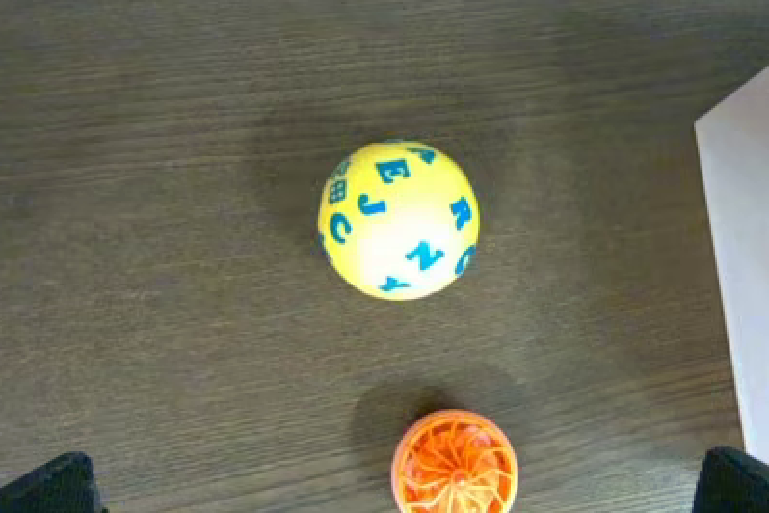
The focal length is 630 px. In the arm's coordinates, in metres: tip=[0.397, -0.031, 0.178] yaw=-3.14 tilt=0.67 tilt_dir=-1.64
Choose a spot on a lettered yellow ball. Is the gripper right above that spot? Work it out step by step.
Lettered yellow ball: pixel (399, 211)
Where the gripper would land: (377, 429)
Gap right in the picture ≈ 0.005 m
Gap up in the picture ≈ 0.081 m
Picture right, in the arm's axes = (cos(yaw), sin(yaw)) = (cos(-3.14), sin(-3.14)) = (-1.000, -0.002)
Picture up, in the arm's axes = (-sin(yaw), cos(yaw)) = (0.002, -1.000)
Move = gap right × picture right + gap up × picture up = 0.005 × (-1.000, -0.002) + 0.081 × (0.002, -1.000) = (-0.005, -0.081) m
New position = tip + move = (0.397, -0.031) + (-0.005, -0.081) = (0.392, -0.112) m
Length of the move = √((-0.005)² + (-0.081)²) = 0.081 m
Lined up (within 0.02 m)? 0.081 ≥ 0.02, so no
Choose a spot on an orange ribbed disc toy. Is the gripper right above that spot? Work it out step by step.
Orange ribbed disc toy: pixel (455, 463)
Where the gripper would land: (377, 429)
Gap right in the picture ≈ 0.031 m
Gap up in the picture ≈ -0.012 m
Picture right, in the arm's axes = (cos(yaw), sin(yaw)) = (cos(-3.14), sin(-3.14)) = (-1.000, -0.002)
Picture up, in the arm's axes = (-sin(yaw), cos(yaw)) = (0.002, -1.000)
Move = gap right × picture right + gap up × picture up = 0.031 × (-1.000, -0.002) + (-0.012) × (0.002, -1.000) = (-0.031, 0.012) m
New position = tip + move = (0.397, -0.031) + (-0.031, 0.012) = (0.366, -0.019) m
Length of the move = √((-0.031)² + 0.012²) = 0.033 m
Lined up (within 0.02 m)? 0.033 ≥ 0.02, so no
